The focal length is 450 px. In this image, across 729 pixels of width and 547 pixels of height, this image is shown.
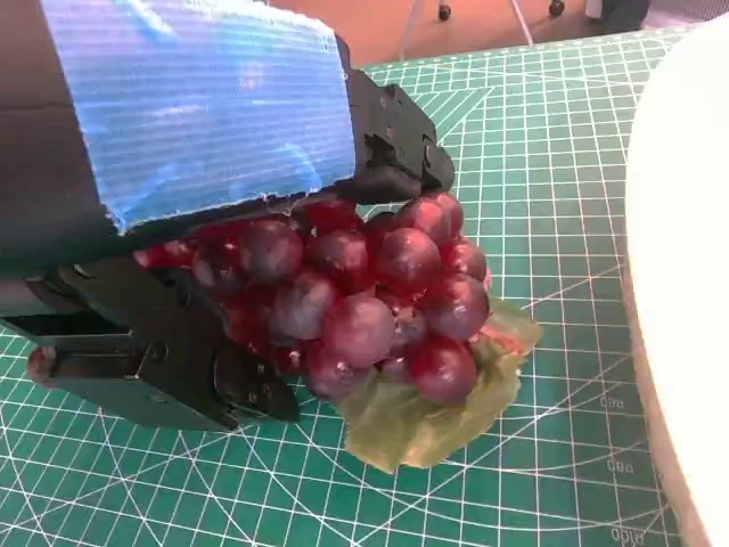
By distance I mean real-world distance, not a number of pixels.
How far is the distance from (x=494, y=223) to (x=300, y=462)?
0.116 metres

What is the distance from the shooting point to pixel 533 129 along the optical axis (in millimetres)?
214

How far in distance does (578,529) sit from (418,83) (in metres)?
0.238

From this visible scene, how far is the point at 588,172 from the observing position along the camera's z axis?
7.35 inches

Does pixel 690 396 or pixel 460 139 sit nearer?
pixel 690 396

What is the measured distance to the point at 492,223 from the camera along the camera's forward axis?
0.182 meters

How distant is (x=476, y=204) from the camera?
19.1 cm

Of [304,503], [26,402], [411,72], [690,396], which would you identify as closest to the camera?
[690,396]

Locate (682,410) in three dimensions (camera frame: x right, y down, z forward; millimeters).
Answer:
(48, 20, 67)

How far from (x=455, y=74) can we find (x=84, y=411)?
25.5 cm

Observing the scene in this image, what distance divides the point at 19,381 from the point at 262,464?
128 millimetres

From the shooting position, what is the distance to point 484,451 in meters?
0.128

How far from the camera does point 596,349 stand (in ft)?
0.452

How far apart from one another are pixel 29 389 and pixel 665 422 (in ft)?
0.746

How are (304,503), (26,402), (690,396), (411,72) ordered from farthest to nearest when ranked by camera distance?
(411,72), (26,402), (304,503), (690,396)

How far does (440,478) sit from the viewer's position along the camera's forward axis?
0.127m

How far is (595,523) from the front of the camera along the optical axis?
111mm

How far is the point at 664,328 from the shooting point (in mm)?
75

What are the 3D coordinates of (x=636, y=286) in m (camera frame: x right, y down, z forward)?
(0.048, 0.002, 0.079)

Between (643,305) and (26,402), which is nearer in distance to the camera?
(643,305)

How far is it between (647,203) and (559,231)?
81mm

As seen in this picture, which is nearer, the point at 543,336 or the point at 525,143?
the point at 543,336

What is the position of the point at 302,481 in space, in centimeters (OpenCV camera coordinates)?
(-1.9, 6.4, 13.8)
